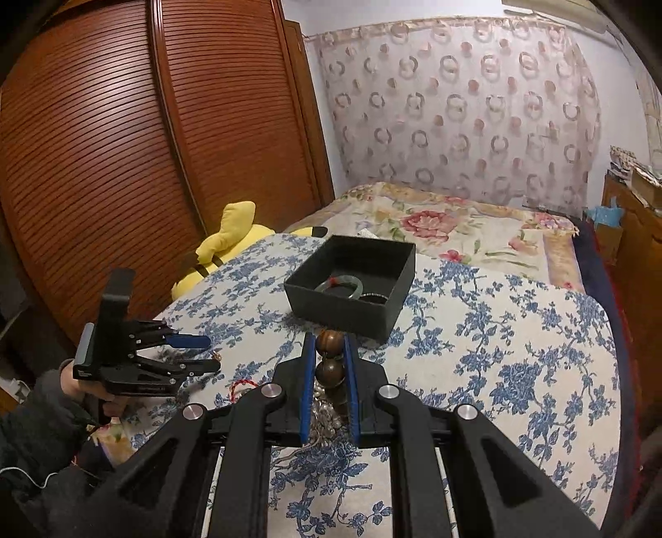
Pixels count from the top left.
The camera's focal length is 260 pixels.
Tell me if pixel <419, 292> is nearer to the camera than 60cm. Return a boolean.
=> true
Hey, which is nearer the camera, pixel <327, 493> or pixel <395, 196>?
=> pixel <327, 493>
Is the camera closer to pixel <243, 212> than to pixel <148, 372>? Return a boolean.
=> false
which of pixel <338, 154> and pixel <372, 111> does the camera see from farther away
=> pixel <338, 154>
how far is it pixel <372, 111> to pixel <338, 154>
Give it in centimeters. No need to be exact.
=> 57cm
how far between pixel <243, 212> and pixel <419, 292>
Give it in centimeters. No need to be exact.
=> 59cm
